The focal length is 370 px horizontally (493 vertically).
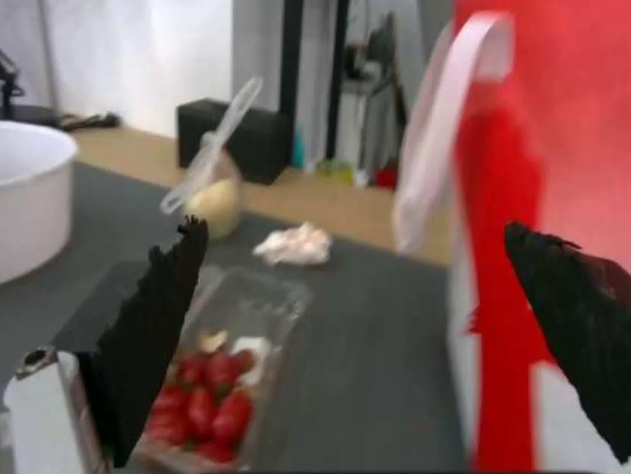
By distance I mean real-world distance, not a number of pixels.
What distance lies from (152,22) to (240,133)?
374mm

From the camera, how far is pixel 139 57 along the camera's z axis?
3.026ft

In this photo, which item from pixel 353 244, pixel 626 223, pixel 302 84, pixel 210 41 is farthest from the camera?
pixel 302 84

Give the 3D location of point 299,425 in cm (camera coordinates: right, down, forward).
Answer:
(-1.3, 12.1, 31.6)

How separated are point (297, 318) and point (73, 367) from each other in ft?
1.148

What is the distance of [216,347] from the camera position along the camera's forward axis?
1.139 ft

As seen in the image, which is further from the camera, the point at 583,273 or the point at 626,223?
the point at 626,223

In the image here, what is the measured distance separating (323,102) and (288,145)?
2.058 feet

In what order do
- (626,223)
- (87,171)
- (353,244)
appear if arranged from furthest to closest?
(87,171) > (353,244) > (626,223)

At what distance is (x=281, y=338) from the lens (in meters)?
0.387

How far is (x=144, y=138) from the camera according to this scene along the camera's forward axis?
3.020ft

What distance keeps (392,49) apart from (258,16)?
1.878m

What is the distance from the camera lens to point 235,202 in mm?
534

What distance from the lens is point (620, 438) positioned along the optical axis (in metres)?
0.081

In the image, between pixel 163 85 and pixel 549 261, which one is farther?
pixel 163 85

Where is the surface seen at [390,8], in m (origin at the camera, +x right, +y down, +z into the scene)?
(0.583, -1.339, 2.811)

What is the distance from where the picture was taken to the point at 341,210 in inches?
27.19

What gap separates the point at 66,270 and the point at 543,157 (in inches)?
19.66

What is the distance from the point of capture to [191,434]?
277 mm

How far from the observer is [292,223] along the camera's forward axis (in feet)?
2.018

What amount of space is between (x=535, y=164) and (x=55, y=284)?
0.487m

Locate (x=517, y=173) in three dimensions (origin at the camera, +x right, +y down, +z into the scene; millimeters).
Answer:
(106, -25, 186)

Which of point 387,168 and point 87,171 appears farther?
point 387,168
